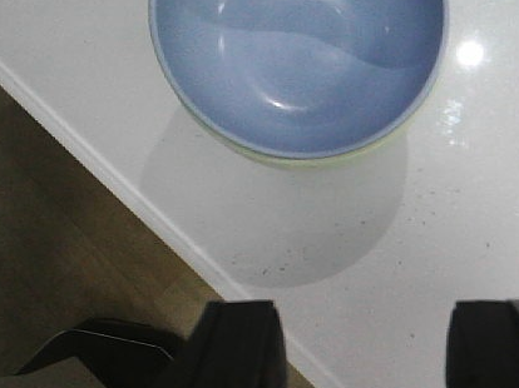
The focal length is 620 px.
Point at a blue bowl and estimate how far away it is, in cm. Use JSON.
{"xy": [297, 5], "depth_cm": 33.8}
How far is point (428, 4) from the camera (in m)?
0.30
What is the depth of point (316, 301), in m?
0.31
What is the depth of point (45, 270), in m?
1.01
